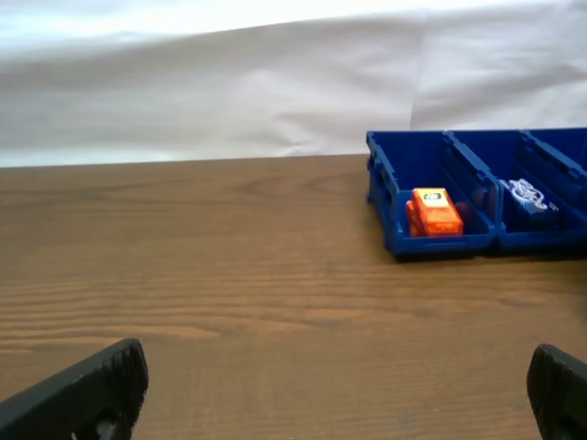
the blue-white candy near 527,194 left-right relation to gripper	right
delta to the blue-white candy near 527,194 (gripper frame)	18.9 cm to the right, 8.7 cm down, 32.7 cm forward
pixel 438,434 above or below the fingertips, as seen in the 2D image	below
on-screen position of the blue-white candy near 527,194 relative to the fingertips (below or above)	above
